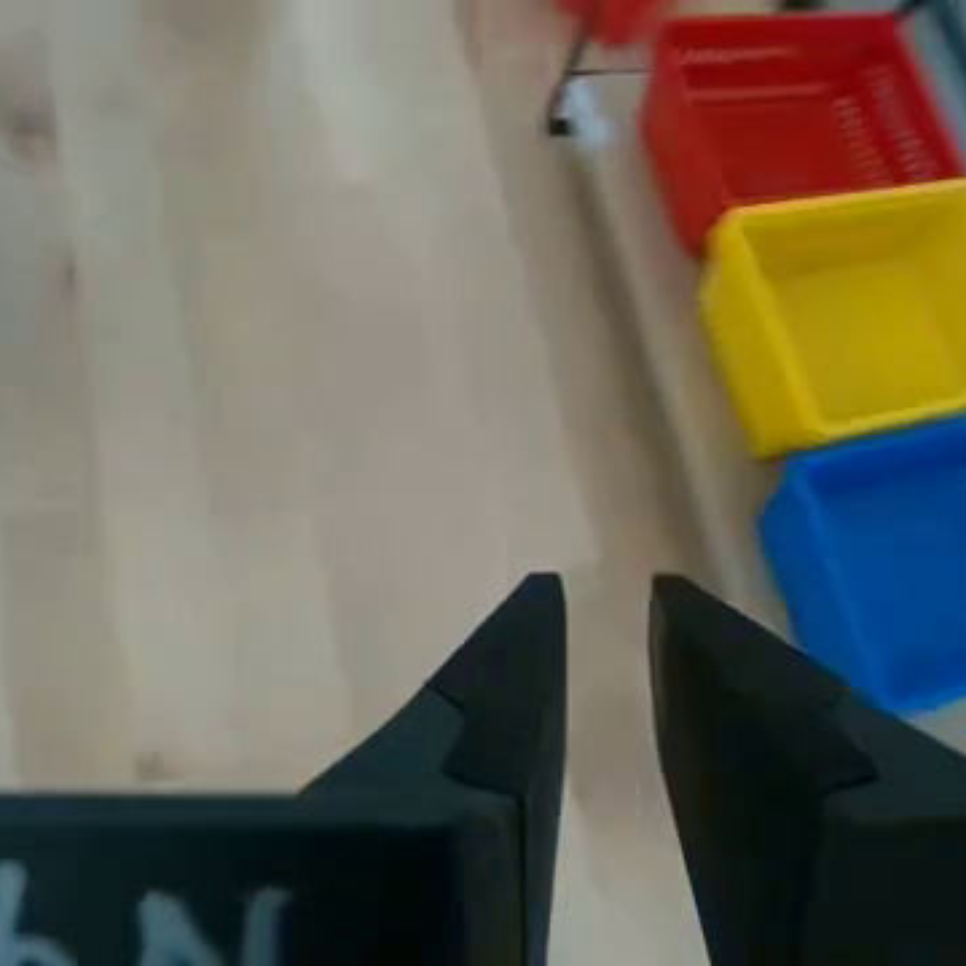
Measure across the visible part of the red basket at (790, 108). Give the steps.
Physical span ≈ 15.0 cm
Edges: (648, 147), (916, 68)
Span in pixels = √((916 − 648)² + (147 − 68)²) = 279 px
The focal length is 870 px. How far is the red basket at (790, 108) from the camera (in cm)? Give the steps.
Distance = focal length × physical span / span in pixels = 870 × 15.0 / 279 = 46.8 cm
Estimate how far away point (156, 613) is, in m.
0.40
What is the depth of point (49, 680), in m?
0.38
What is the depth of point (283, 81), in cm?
50.6
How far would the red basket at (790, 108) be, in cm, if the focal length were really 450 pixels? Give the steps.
Distance = focal length × physical span / span in pixels = 450 × 15.0 / 279 = 24.2 cm
